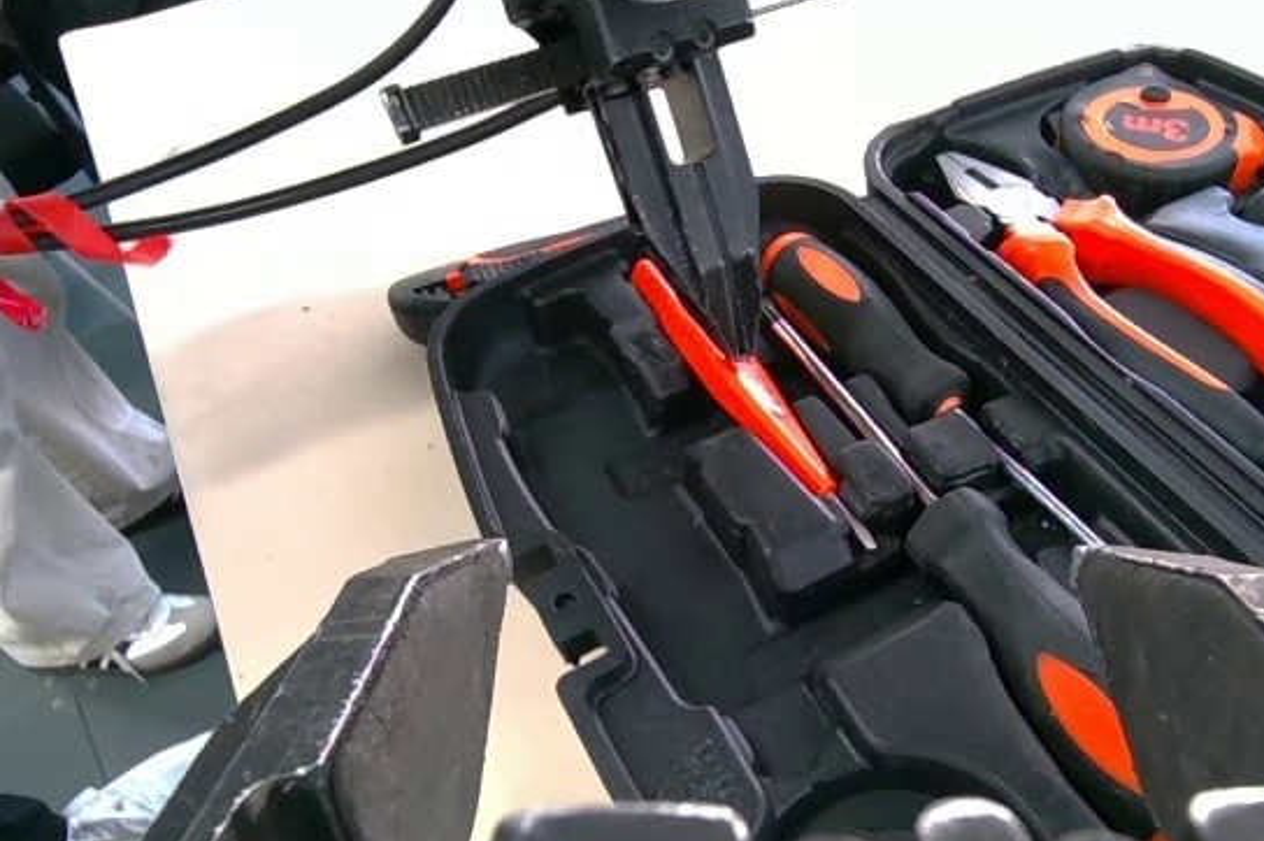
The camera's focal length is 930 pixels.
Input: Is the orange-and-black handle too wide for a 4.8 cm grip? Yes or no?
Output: No
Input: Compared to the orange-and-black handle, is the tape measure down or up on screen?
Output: Up
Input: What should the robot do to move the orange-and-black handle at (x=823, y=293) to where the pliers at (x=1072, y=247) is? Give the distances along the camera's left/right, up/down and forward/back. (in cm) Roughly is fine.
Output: Right: 7 cm / up: 1 cm / back: 0 cm
